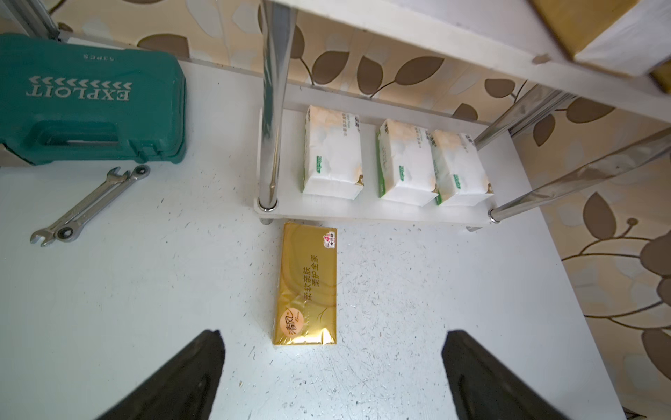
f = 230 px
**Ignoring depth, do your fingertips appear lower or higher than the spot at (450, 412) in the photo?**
Higher.

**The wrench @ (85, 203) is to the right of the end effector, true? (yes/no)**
No.

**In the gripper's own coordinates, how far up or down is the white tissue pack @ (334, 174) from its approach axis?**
0.024 m down.

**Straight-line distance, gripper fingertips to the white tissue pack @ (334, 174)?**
Approx. 0.268 m.

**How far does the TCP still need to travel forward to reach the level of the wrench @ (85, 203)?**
Approx. 0.246 m.

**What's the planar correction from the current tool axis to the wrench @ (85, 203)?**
0.364 m left, 0.059 m down.

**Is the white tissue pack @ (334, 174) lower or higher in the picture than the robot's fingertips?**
Higher.

